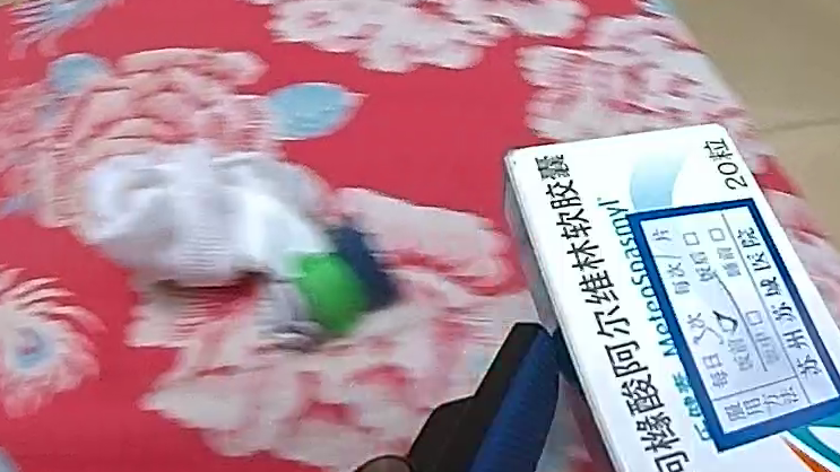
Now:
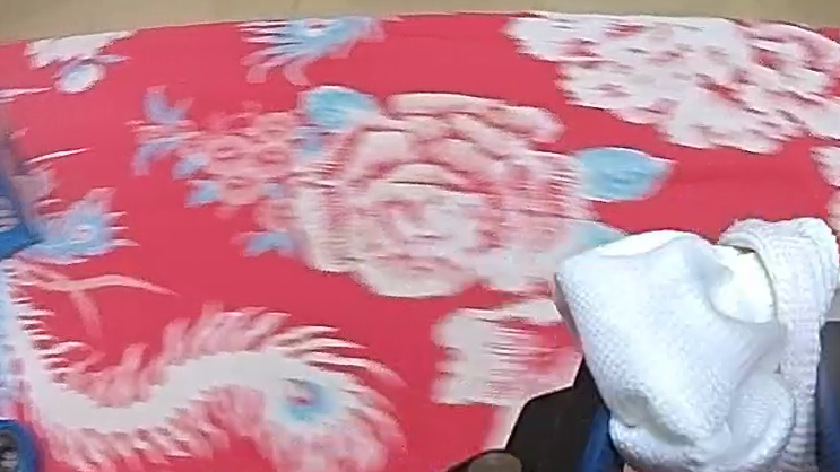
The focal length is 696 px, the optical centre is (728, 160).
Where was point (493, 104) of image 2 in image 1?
[205, 53]
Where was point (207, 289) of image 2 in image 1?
out of view
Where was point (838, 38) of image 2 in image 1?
out of view
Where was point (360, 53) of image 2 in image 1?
[102, 19]
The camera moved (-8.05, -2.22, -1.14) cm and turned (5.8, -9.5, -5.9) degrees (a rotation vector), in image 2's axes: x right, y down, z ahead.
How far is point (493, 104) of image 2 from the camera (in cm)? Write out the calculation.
In image 1: (205, 53)
Lens distortion: too large to triangulate
Depth ≈ 29.9 cm
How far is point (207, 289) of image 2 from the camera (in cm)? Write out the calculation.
In image 1: out of view, so can't triangulate
Depth ≈ 19.4 cm
